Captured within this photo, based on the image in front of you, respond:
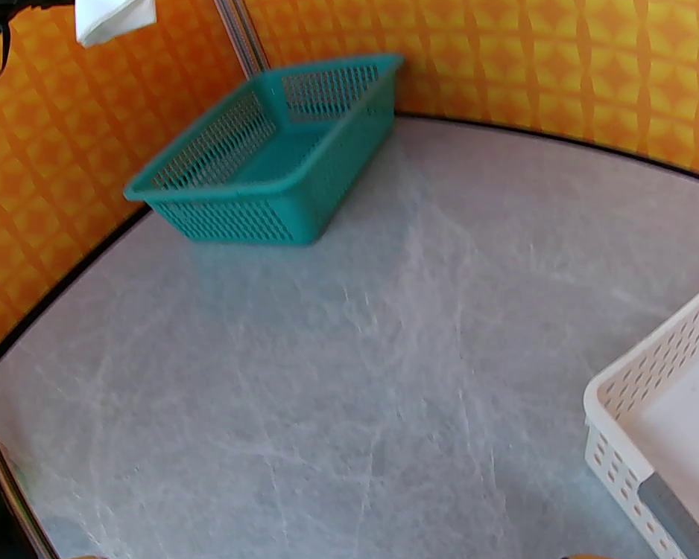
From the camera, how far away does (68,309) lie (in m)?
0.60

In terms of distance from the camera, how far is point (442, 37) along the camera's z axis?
0.62 metres

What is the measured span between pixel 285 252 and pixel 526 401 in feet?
1.01

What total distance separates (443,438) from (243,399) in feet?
0.57

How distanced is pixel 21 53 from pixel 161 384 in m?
0.54

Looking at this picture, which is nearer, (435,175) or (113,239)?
(435,175)

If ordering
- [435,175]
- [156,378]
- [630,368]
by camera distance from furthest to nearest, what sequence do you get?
[435,175]
[156,378]
[630,368]

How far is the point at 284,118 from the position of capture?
2.575 feet

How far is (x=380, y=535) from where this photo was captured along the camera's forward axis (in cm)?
29.7

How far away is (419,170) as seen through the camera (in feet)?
1.97

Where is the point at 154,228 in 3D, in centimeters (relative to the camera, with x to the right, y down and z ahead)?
(-27.9, -7.9, 68.4)

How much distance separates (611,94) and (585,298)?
11.71 inches

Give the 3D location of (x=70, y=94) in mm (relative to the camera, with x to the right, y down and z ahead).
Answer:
(-415, -295, 628)

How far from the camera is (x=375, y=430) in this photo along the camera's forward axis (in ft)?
1.18

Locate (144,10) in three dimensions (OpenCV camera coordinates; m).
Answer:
(-0.112, -0.156, 0.232)

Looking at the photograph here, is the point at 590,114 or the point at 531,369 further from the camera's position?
the point at 590,114

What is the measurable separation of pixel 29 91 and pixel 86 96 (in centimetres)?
9.7

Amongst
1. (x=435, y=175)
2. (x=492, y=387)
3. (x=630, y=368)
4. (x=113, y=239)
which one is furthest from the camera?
(x=113, y=239)

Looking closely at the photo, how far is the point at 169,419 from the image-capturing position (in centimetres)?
41.8

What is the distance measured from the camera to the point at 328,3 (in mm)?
684

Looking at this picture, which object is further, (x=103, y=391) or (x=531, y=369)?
(x=103, y=391)

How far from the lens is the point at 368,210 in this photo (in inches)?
22.19

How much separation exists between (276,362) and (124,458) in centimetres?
16.7
